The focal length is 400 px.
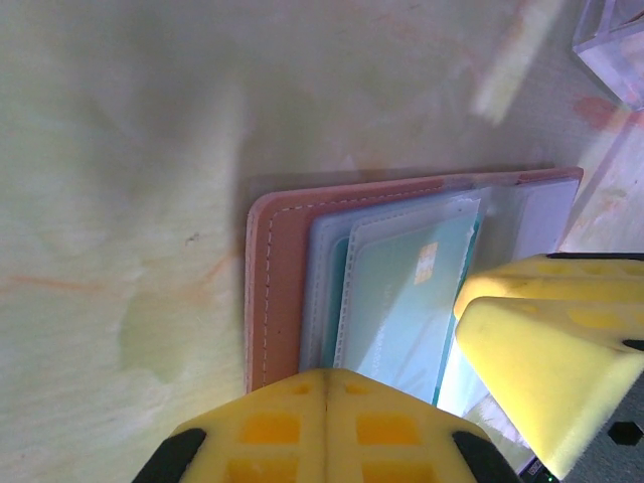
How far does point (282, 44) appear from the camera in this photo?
0.219ft

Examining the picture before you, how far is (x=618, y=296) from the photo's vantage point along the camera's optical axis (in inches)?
4.40

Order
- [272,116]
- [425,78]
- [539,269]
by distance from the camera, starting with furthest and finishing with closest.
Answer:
[539,269]
[425,78]
[272,116]

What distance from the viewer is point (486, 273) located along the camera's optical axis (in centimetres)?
12.6

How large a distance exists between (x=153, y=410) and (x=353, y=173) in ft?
0.21

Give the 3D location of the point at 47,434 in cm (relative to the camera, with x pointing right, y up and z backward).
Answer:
(-4.5, -3.1, -6.4)

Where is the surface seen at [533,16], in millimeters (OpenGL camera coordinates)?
(62, 65, -114)

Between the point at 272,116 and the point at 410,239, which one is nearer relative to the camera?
the point at 272,116

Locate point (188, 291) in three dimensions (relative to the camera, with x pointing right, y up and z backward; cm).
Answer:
(-2.4, -0.9, -7.2)

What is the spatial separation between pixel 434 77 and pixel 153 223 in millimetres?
73

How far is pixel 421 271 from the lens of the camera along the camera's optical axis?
4.20 inches

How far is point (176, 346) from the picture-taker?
2.92 inches

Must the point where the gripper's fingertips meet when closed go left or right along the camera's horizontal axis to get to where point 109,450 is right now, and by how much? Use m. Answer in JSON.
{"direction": "left", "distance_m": 0.040}

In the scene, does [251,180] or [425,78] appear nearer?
[251,180]

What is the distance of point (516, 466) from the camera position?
1.184 ft

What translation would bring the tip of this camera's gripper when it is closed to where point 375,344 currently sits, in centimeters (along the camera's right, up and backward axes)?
(1.3, 0.3, -0.8)

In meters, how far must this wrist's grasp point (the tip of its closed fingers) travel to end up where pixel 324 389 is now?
0.02

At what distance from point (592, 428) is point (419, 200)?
0.06 m

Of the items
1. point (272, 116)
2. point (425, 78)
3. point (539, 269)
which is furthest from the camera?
point (539, 269)

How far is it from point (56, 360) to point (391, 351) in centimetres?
8.0

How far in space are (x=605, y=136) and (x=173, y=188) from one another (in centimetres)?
21.3

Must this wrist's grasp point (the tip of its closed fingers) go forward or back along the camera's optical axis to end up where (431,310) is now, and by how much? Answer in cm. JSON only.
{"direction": "forward", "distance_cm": 2.4}

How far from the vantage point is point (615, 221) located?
271mm

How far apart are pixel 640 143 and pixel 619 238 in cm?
8.8

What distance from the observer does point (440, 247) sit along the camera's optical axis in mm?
109

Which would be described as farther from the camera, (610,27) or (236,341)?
(610,27)

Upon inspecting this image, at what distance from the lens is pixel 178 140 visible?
61mm
